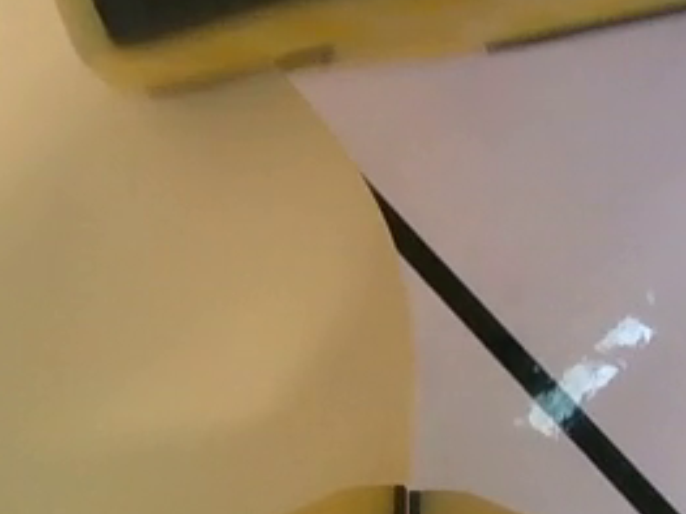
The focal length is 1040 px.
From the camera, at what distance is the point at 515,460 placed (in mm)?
142

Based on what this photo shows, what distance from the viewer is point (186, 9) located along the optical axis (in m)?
0.070

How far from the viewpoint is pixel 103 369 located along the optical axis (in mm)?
135

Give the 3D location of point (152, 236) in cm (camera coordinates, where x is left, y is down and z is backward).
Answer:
(2.5, -0.3, -13.7)

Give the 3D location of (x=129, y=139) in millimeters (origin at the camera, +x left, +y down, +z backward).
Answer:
(28, -16, -138)

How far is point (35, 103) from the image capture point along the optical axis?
13.8 cm

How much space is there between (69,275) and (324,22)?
0.233ft

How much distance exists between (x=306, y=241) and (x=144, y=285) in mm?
22

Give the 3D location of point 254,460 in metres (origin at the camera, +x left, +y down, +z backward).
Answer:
(0.011, 0.026, -0.135)

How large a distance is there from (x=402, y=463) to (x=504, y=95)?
5.6 cm

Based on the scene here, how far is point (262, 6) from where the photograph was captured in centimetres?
6.6

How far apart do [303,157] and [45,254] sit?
0.121 ft

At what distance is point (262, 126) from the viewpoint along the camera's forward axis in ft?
0.472

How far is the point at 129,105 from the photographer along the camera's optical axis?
0.139 metres

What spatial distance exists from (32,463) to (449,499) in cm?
6.6

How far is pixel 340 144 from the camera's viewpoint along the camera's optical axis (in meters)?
0.152

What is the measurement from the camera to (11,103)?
0.453 ft
